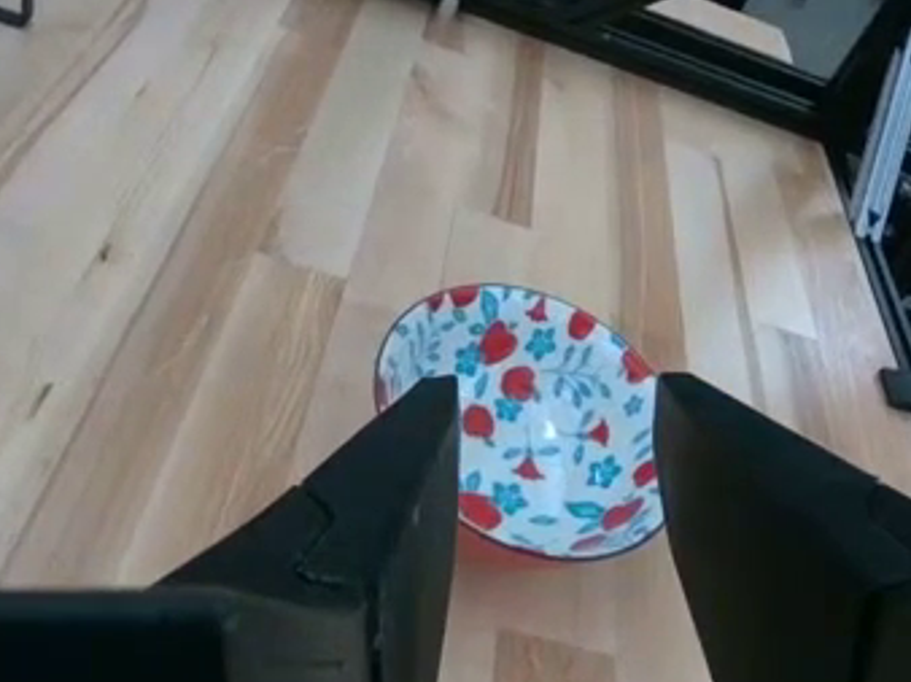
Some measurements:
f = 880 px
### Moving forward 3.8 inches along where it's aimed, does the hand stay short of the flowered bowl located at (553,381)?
Yes

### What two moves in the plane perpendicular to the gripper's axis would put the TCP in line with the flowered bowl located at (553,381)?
0.7 inches right and 4.6 inches down

